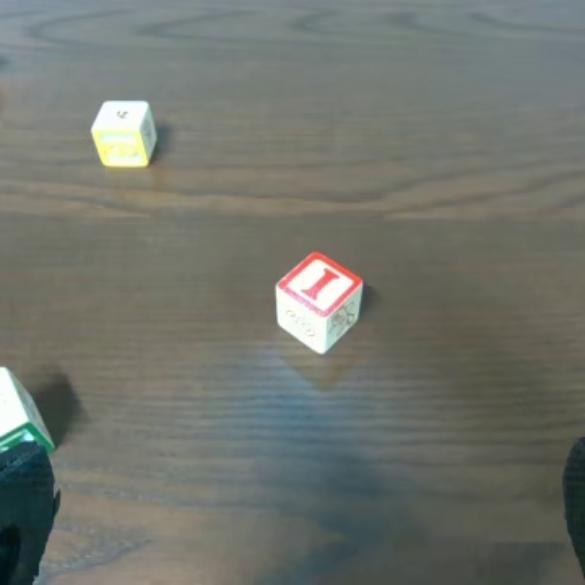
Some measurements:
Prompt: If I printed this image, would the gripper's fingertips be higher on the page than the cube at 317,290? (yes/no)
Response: No.

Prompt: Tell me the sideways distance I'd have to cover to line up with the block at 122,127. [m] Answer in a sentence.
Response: The lateral move that lines the hand up with the block at 122,127 is 0.112 metres to the left.

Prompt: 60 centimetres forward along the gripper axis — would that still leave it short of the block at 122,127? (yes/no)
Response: No

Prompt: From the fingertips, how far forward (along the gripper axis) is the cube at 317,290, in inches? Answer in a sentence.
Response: The forward distance from the fingertips along the gripper's axis to the cube at 317,290 is 5.8 inches.

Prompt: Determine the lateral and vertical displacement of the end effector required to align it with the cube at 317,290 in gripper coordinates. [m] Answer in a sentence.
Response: To center the cube at 317,290 on the tool axis, the gripper moves 0.007 metres to the right and 0.029 metres down.

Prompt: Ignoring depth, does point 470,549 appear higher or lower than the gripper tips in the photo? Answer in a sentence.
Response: In the photo, point 470,549 appears lower than the gripper tips.

